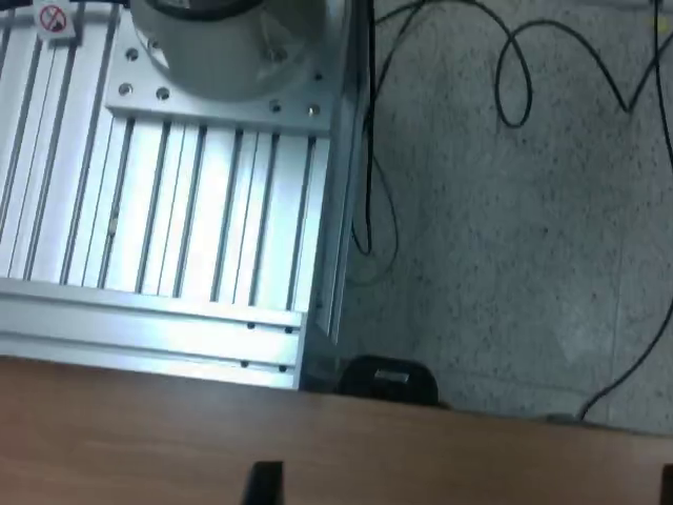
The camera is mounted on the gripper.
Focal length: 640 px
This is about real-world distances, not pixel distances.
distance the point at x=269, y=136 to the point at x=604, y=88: 1029mm
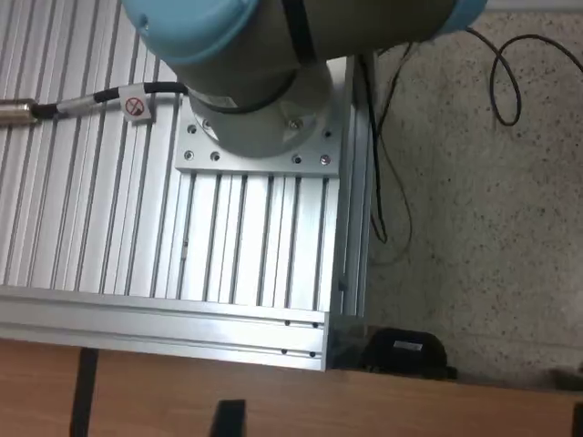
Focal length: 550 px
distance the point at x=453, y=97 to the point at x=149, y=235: 992mm
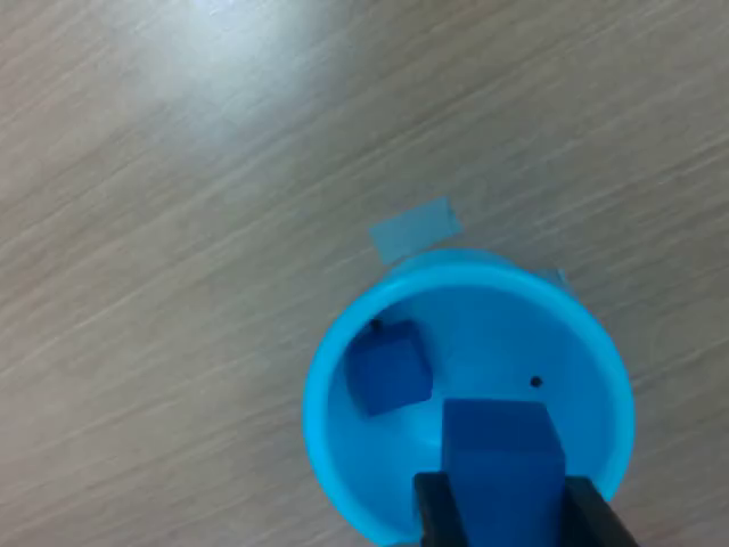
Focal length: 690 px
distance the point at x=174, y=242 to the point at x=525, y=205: 141mm
